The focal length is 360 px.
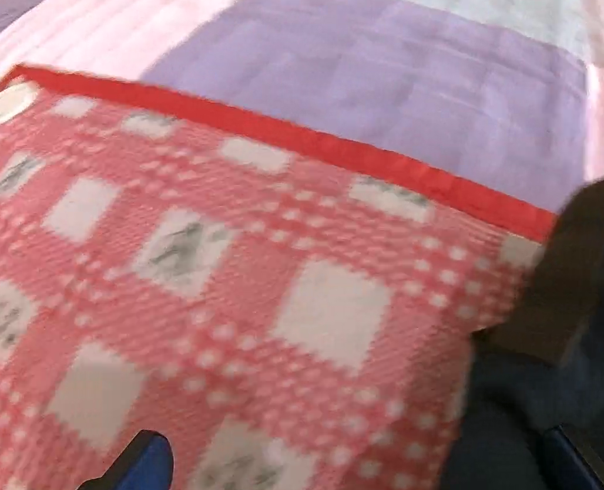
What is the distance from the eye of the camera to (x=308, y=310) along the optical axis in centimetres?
13.2

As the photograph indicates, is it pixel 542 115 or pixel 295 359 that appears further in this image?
pixel 542 115

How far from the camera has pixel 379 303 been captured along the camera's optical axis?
0.13 meters

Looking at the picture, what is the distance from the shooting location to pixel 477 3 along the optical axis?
0.25 meters

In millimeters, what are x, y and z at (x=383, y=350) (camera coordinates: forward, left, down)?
(124, -28, 36)

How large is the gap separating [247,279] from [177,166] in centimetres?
6.9

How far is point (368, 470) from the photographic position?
0.10 m

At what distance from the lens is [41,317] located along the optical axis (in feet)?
0.45

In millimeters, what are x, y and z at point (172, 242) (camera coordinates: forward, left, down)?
(149, 53, -2)

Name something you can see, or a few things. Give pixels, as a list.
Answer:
- red checked blanket (168,313)

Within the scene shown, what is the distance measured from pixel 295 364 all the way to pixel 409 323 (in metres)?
0.04

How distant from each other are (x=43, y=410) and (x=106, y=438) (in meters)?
0.04

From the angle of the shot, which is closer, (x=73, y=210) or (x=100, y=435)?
(x=100, y=435)

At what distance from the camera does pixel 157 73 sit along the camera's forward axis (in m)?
0.21

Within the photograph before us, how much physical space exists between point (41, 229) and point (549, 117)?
28.2cm

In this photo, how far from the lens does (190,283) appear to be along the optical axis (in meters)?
0.14

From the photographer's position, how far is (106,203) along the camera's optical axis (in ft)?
0.53

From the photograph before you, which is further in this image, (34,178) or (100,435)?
(34,178)
